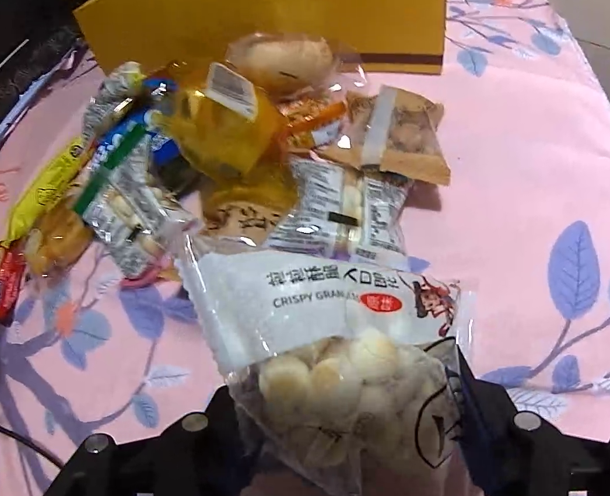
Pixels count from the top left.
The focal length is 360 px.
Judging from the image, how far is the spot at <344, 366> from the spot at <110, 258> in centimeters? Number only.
18.6

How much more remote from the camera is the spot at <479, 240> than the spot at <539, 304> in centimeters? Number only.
2.5

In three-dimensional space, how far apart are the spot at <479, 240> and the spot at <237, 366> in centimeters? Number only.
13.5

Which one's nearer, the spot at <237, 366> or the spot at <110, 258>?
spot at <237, 366>

